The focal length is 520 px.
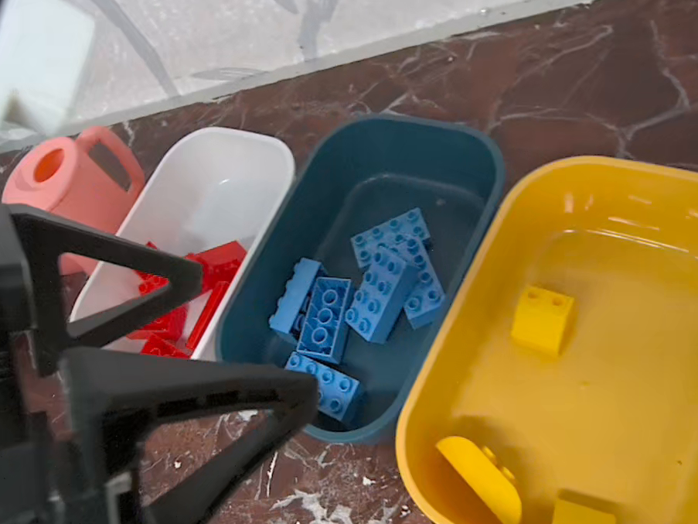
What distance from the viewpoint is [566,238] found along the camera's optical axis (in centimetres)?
41.1

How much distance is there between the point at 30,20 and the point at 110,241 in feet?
0.348

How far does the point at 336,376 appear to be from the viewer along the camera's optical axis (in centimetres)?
39.8

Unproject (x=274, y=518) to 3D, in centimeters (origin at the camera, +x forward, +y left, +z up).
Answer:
(38.4, 5.8, -18.4)

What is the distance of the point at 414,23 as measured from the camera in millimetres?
604

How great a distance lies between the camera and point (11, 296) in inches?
5.71

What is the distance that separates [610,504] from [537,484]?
0.133 ft

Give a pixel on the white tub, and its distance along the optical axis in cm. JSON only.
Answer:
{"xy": [218, 156], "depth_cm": 53.6}

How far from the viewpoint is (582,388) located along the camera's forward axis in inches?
14.17

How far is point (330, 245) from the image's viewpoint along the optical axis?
1.569ft

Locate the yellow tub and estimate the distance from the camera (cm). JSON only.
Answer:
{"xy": [652, 176], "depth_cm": 35.8}

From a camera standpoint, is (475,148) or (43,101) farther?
(475,148)

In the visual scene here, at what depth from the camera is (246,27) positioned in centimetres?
62.3

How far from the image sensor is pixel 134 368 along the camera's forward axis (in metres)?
0.115

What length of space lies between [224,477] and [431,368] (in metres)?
0.208

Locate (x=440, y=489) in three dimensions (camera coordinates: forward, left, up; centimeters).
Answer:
(31.8, -5.5, -13.1)

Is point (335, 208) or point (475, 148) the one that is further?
point (335, 208)

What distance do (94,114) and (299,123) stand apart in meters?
0.370

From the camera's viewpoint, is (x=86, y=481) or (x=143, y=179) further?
(x=143, y=179)
